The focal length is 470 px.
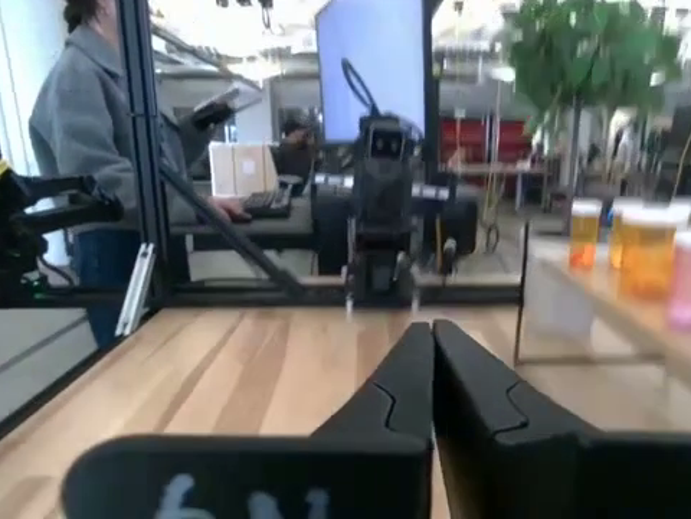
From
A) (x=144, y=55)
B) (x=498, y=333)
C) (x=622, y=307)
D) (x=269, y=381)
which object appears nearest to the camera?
(x=622, y=307)

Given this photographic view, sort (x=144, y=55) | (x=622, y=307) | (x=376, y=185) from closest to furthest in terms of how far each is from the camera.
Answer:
1. (x=622, y=307)
2. (x=376, y=185)
3. (x=144, y=55)

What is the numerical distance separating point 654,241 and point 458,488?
374 millimetres

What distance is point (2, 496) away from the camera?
37.2 cm

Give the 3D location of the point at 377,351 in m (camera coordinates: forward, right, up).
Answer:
(0.598, 0.043, -0.117)

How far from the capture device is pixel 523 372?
54.4 cm

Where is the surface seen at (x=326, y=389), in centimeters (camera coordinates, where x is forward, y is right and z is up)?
(50.2, -1.9, -13.9)

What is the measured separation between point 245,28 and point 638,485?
4584 millimetres

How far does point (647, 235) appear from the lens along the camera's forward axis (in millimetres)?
363

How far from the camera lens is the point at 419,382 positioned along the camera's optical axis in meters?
0.073

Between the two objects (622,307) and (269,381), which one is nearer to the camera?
(622,307)

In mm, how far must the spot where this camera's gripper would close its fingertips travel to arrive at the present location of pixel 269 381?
446

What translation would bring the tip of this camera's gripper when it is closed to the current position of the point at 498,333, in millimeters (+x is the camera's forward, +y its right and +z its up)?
(538, 199, -86)

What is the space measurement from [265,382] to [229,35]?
4.211m

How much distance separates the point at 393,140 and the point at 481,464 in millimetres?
562

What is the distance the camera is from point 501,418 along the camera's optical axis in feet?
0.199

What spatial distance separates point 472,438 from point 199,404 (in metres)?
0.459

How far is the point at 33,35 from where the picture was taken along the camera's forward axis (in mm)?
2991

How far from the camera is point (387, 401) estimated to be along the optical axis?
6.7cm

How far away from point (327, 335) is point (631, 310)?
399mm

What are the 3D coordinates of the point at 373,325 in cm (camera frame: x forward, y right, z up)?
(68.2, 4.3, -9.6)

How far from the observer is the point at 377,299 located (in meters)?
0.764

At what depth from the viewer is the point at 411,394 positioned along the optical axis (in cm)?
6.9

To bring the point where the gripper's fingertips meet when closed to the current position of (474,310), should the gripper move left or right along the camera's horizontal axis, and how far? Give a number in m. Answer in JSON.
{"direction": "right", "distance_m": 0.189}

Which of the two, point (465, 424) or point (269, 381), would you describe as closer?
point (465, 424)

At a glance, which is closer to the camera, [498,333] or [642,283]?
[642,283]

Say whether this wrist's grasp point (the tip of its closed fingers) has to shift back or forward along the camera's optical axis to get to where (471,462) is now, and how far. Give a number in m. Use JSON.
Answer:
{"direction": "back", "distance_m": 0.041}
